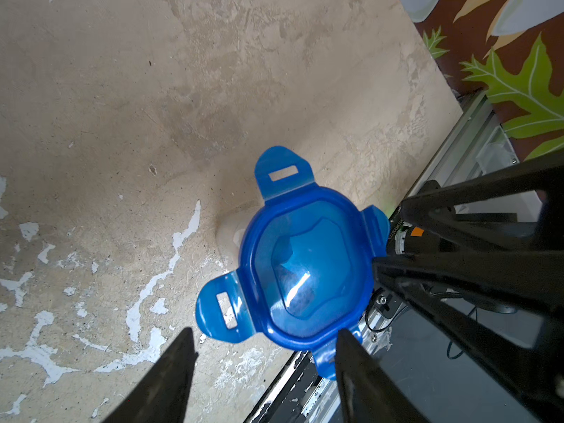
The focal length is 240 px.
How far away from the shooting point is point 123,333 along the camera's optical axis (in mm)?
218

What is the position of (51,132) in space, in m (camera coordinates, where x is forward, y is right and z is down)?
(0.197, -0.207, -0.066)

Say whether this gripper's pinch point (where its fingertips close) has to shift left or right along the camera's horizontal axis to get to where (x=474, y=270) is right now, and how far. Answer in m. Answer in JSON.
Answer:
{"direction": "right", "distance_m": 0.075}

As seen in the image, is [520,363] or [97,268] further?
[97,268]

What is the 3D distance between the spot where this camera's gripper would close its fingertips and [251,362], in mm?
207

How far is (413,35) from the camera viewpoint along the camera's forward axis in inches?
15.05

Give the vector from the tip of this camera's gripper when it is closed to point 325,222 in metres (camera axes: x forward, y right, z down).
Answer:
(0.042, 0.031, -0.044)

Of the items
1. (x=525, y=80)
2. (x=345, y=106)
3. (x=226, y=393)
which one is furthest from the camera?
(x=525, y=80)

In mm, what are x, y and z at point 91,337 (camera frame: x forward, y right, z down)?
(207, -176, 109)

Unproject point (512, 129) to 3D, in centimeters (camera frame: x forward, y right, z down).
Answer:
(45.9, 41.3, -13.9)

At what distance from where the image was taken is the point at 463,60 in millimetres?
435

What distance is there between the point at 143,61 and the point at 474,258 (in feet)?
0.97

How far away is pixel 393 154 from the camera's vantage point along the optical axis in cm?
36.0

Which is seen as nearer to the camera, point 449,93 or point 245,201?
point 245,201

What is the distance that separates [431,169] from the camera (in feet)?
1.28

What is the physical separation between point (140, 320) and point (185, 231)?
9.0 cm

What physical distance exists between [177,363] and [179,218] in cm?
18.6

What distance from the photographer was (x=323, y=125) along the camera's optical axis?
31.3 cm

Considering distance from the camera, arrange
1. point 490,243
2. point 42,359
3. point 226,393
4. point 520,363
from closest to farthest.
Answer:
point 520,363
point 490,243
point 42,359
point 226,393

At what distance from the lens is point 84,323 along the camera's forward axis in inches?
8.08

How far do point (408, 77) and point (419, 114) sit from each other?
5.5 cm

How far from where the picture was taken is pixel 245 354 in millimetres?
266

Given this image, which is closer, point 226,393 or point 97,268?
point 97,268

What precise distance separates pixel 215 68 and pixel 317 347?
26.8 cm

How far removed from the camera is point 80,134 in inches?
8.12

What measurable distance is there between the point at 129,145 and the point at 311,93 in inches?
8.68

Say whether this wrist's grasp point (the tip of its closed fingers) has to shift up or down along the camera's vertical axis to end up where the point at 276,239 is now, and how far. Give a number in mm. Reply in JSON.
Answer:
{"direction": "up", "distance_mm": 36}
